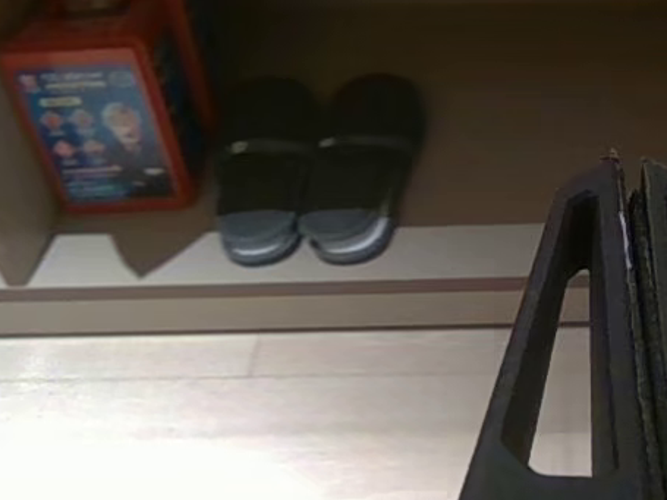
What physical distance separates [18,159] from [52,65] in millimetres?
106

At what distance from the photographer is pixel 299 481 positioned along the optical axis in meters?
0.888

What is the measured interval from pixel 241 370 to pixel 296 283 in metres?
0.107

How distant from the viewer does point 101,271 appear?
1014 mm

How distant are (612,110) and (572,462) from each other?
1.491 ft

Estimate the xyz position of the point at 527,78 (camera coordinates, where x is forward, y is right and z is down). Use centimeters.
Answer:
(112.8, 23.3, -20.8)

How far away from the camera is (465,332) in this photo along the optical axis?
96.8 centimetres

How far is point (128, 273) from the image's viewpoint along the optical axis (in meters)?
1.004

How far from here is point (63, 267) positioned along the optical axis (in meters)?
1.028

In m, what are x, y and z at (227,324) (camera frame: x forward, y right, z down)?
(1.015, -0.101, 0.075)

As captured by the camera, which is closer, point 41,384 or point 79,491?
point 79,491

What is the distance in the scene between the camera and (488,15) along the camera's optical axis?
4.026 feet

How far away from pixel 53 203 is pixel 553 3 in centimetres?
65.3

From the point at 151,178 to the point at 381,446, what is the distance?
1.209ft

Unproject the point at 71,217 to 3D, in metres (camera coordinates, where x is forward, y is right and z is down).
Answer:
(1.074, -0.264, -0.035)

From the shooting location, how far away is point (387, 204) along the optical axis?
0.981 metres

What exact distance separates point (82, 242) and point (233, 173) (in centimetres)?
16.5

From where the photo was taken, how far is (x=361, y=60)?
47.18 inches

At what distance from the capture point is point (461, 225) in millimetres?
974
